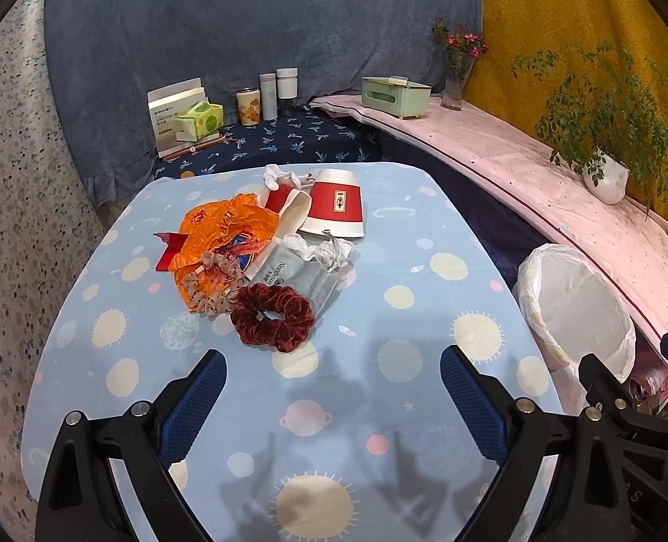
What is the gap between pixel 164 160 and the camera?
68.6 cm

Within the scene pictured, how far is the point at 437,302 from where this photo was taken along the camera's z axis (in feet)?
1.00

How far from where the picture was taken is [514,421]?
2.42 inches

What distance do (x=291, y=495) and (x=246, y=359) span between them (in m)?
0.14

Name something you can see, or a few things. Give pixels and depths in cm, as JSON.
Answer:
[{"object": "orange crumpled bag", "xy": [222, 230], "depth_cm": 30.6}, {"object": "dark red velvet scrunchie", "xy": [273, 316], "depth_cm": 27.1}, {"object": "blue planet-print table", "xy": [402, 410], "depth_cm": 21.9}, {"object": "tissue pack", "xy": [198, 122], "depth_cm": 65.8}, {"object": "spotted scrunchie", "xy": [209, 288], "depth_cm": 29.4}, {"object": "grey packet", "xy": [294, 277], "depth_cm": 29.9}]

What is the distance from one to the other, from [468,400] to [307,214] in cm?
31.1

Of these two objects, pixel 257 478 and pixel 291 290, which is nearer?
pixel 257 478

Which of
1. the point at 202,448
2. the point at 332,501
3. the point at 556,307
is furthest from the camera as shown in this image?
the point at 556,307

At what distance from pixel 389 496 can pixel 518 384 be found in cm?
17.2

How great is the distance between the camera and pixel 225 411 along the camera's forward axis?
8.41 inches

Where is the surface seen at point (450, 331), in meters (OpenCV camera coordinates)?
(0.127, 0.066, 0.276)

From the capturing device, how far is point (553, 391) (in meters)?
0.21

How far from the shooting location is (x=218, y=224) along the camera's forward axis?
12.10 inches

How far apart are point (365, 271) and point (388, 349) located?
10.8 cm

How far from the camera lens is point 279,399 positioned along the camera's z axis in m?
0.23

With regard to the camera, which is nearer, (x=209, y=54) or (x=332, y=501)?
(x=332, y=501)

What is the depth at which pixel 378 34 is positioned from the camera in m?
0.83

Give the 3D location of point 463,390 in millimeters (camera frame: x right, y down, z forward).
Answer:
(49, 45, 89)
